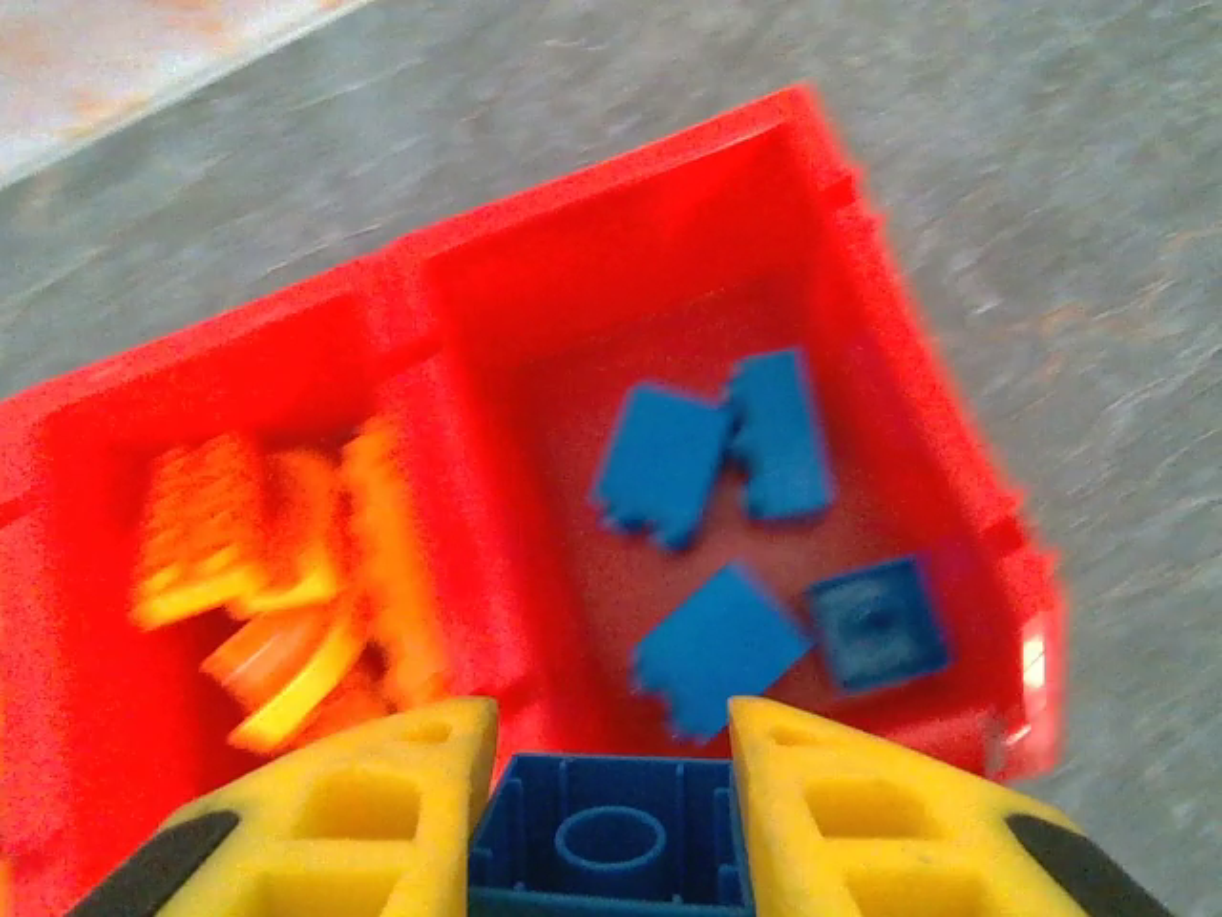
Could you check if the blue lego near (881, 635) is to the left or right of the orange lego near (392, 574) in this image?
right
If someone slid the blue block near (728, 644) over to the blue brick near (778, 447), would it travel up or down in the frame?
up
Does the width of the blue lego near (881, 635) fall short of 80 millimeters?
yep
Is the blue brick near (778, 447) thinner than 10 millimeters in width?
nope
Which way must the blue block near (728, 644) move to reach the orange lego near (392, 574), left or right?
left
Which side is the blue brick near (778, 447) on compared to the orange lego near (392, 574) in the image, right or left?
right
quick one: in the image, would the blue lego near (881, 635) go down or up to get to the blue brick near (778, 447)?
up
